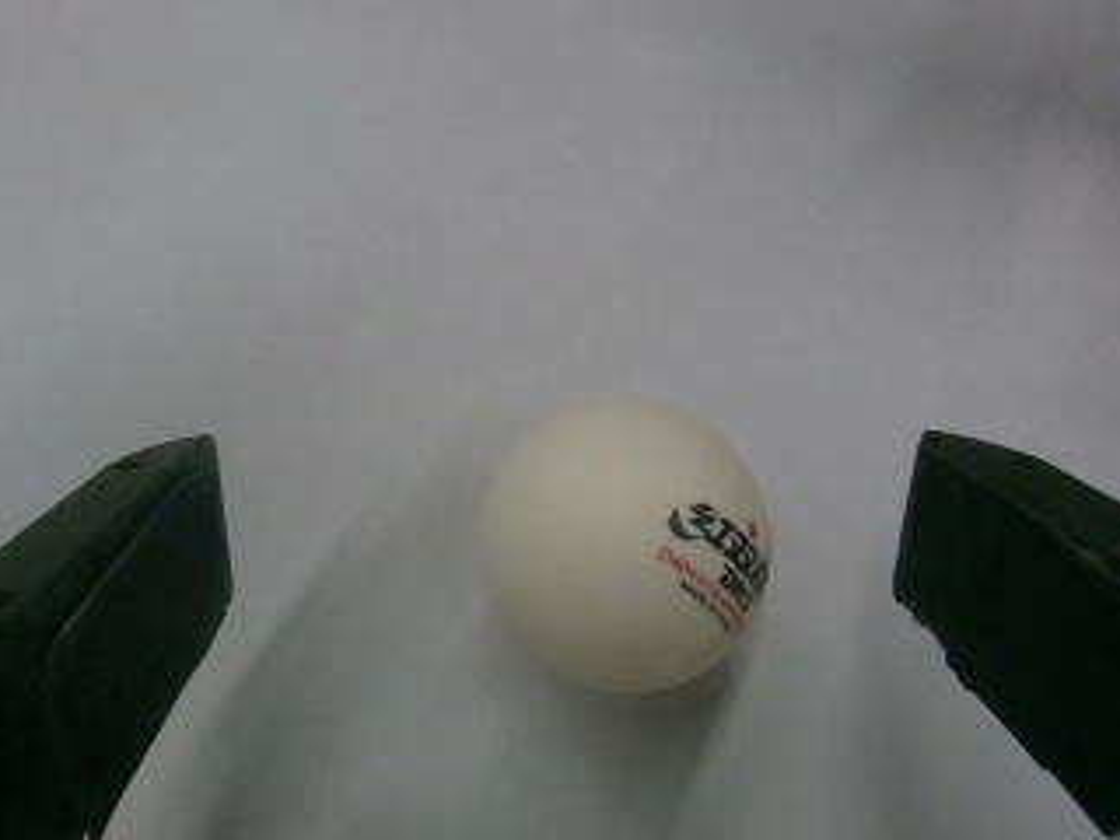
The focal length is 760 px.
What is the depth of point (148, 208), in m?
0.171
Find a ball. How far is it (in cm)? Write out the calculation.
Pixel: (628, 544)
Edges: (626, 404), (626, 691)
Apparent size = 691 - 404 = 287 px
True size ≈ 3.7 cm
Depth = focal length * true size / apparent size = 760 * 3.7 / 287 = 9.8 cm
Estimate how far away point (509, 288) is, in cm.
16.6
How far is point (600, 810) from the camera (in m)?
0.108
